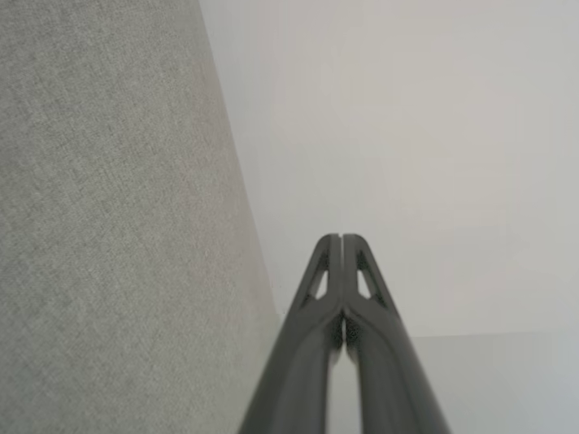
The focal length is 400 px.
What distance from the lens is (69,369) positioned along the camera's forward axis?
19.2 cm

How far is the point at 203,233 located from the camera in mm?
328

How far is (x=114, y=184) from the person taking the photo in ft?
0.75

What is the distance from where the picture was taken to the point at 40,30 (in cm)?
18.6

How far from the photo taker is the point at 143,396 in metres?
0.24

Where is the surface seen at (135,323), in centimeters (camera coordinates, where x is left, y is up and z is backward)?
(8.4, -5.9, -23.7)

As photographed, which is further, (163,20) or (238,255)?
(238,255)

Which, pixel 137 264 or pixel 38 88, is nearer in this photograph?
pixel 38 88

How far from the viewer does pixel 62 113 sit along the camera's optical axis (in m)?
0.20

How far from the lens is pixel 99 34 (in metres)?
0.22

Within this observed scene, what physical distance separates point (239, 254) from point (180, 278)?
0.12 m

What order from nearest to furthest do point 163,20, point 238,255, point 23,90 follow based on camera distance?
point 23,90
point 163,20
point 238,255

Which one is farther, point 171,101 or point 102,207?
point 171,101

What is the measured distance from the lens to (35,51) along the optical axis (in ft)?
0.60

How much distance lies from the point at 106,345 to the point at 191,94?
198mm

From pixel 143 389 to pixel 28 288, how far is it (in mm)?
97

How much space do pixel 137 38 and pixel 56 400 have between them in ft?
0.67

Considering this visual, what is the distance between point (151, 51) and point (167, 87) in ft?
0.08

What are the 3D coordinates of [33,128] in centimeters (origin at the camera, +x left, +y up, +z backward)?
(10.6, 3.7, -18.1)

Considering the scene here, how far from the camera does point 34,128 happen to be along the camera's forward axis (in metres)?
0.18

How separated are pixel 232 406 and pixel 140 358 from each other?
14.9 centimetres

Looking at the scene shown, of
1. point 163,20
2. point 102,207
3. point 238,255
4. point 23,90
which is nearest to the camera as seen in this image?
point 23,90

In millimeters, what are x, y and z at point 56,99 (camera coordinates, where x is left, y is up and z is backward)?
(104, 53, -193)
